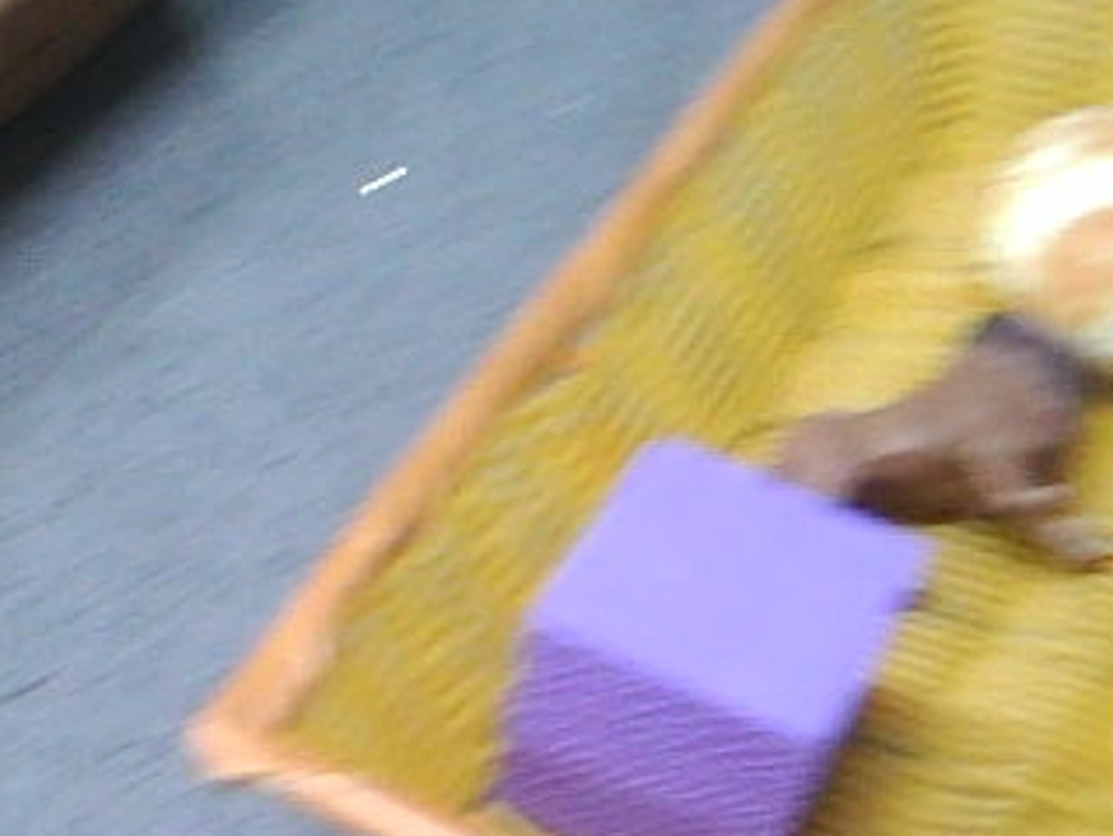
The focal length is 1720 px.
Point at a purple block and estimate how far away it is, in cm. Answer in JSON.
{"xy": [712, 634], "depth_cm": 32.3}
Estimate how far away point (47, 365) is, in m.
0.49
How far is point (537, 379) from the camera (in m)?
0.40
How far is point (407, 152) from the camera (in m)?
0.57
